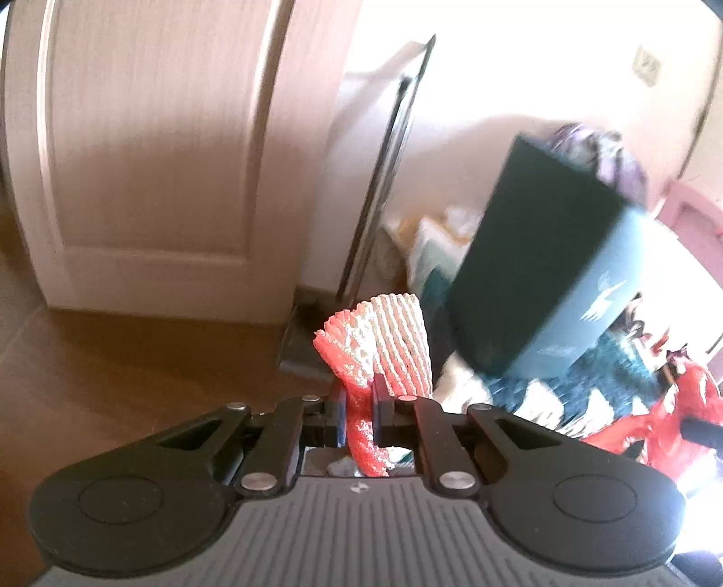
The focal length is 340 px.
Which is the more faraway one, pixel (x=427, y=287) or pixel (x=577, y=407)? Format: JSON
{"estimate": "pixel (x=427, y=287)"}
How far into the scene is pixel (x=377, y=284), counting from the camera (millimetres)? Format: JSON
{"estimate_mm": 927}
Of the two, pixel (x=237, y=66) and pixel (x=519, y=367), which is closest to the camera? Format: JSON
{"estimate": "pixel (x=519, y=367)"}
